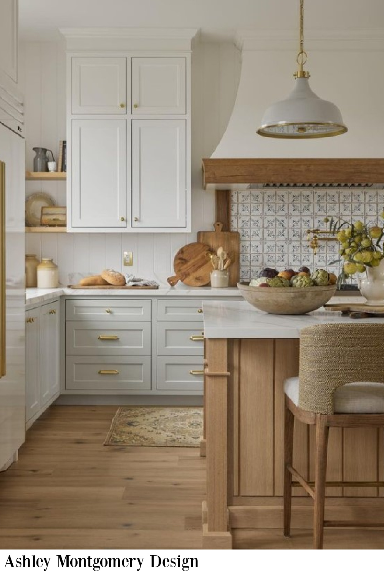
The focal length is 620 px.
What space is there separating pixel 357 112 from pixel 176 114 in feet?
4.38

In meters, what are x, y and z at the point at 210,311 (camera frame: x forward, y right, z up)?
(2.78, 0.08, -0.11)

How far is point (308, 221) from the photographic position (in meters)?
4.97

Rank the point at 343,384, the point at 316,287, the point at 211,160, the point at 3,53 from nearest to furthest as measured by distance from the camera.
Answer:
the point at 343,384 < the point at 316,287 < the point at 3,53 < the point at 211,160

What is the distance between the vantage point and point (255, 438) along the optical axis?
8.04 feet

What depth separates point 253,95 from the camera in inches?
177

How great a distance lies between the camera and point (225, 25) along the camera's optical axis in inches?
179

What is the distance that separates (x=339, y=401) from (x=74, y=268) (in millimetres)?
3391

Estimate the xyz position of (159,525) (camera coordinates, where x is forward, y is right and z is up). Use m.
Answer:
(2.48, -0.13, -0.96)

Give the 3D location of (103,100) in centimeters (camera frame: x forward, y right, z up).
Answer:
(461, -66, 141)

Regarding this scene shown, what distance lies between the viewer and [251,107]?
14.8 ft

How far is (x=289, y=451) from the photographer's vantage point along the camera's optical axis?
232cm

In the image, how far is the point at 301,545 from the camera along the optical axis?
2.31 meters

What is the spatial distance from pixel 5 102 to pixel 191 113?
2.27 meters

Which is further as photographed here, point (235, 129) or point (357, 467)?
point (235, 129)

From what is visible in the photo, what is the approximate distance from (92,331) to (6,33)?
7.10 ft

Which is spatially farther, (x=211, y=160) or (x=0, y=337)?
(x=211, y=160)

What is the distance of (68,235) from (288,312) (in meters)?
2.90

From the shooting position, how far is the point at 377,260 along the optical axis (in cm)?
257

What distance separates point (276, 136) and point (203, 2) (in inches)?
63.7

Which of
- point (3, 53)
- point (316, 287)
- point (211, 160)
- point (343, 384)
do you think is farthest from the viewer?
point (211, 160)

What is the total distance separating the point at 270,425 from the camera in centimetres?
245

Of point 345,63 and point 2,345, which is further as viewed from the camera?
point 345,63
